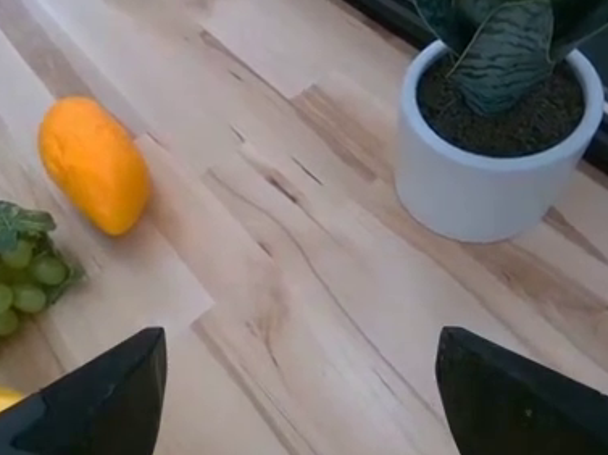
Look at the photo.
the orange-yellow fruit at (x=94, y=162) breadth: 0.054 meters.
